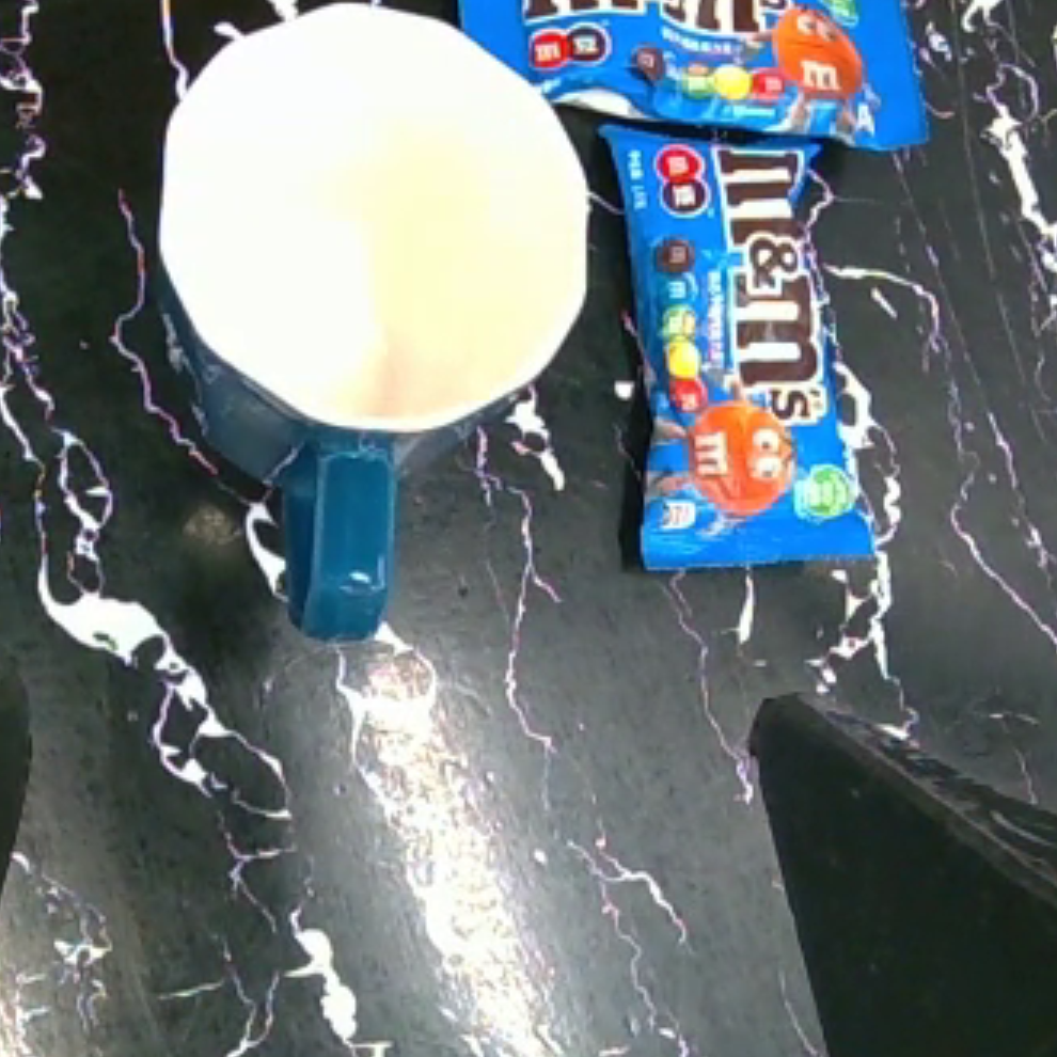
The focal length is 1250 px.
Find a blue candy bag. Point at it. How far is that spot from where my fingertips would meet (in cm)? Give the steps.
Where the fingertips would meet: at (401, 702), depth ≈ 14.9 cm
Blue candy bag: at (622, 30), depth ≈ 35.0 cm
Forward = object depth - fingertip depth = 35.0 - 14.9 = 20.1 cm
Right of the fingertips ≈ 6.0 cm
Down from the fingertips ≈ -16.3 cm
Total distance = sqrt(forward^2 + right^2 + down^2) = sqrt(20.1^2 + 6.0^2 + (-16.3)^2) = 26.6 cm
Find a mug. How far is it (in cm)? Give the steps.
Location: (373, 190)
Edges: (164, 191), (495, 405)
Size in pixels = sqrt((495 - 164)^2 + (405 - 191)^2) = 394 px
Actual size ≈ 7.2 cm
Depth = focal length * actual size / size in pixels = 1250 * 7.2 / 394 = 22.8 cm
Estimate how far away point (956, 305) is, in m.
0.386
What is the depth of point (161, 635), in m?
0.323
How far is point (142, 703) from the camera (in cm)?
31.9
